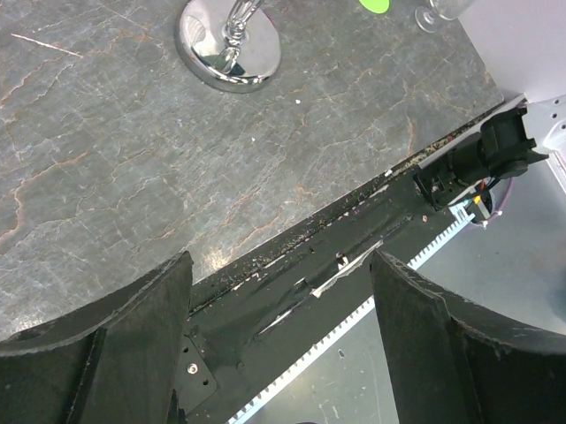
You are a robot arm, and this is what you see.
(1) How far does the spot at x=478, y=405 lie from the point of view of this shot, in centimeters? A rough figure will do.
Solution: 7
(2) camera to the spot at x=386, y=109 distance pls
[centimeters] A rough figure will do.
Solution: 62
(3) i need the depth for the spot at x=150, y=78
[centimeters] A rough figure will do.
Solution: 47
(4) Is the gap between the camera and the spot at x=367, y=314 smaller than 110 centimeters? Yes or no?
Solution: yes
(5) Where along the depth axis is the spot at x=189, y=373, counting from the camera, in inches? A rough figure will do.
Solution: 16
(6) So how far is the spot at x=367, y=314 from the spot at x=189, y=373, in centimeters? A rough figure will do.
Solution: 24
